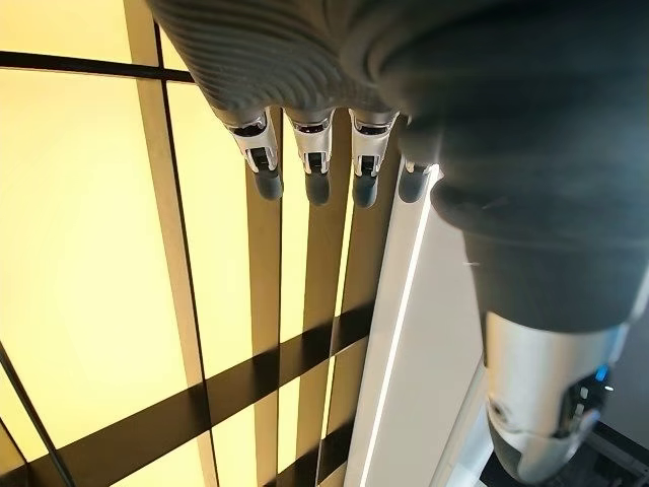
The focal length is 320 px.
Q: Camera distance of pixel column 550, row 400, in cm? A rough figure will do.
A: 6 cm
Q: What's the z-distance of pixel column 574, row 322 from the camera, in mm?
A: 54 mm
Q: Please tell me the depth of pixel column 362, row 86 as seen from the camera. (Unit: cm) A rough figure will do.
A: 7 cm
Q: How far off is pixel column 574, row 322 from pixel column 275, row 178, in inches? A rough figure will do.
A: 6 in
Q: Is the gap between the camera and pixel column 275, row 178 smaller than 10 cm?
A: nope
